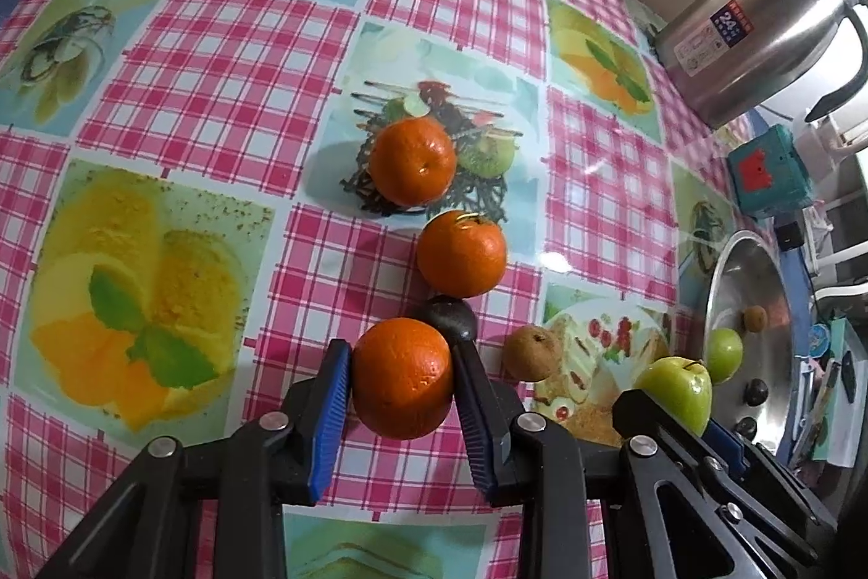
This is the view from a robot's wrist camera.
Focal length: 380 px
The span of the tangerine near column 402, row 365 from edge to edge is 3.0 cm.
